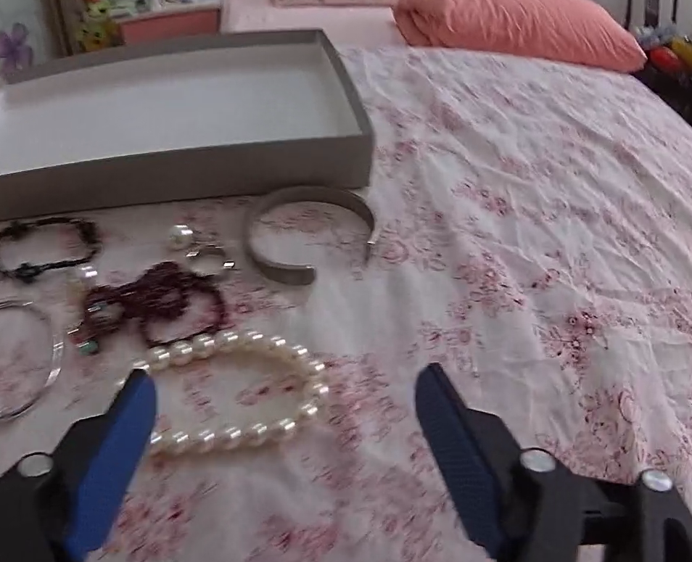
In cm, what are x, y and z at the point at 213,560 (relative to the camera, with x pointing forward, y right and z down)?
(11.7, -3.8, 8.9)

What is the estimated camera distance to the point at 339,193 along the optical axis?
0.762 feet

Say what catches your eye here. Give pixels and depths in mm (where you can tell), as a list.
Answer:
- silver bangle [2,364]
- black bead bracelet [46,248]
- pearl bracelet [249,393]
- open metal cuff [310,237]: 218 mm
- tray [173,183]: 218 mm

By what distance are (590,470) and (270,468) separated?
0.12m

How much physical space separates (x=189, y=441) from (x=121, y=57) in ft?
1.16

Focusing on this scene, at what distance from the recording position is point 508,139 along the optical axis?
0.974 feet

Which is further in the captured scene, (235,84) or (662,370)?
(235,84)

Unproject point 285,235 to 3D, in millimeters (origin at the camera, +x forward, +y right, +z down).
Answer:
(217, -30, -22)

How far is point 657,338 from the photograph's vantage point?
0.609 feet

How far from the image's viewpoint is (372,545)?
0.411 feet

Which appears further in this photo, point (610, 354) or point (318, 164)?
point (318, 164)

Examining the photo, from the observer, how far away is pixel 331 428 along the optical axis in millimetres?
152

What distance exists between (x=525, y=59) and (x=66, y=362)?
20.31 inches

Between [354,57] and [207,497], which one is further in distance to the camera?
[354,57]

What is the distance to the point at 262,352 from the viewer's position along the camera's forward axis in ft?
0.56

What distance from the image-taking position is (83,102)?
0.32 m

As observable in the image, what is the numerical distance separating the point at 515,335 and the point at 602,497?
116 millimetres

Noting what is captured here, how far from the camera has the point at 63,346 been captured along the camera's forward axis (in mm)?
163
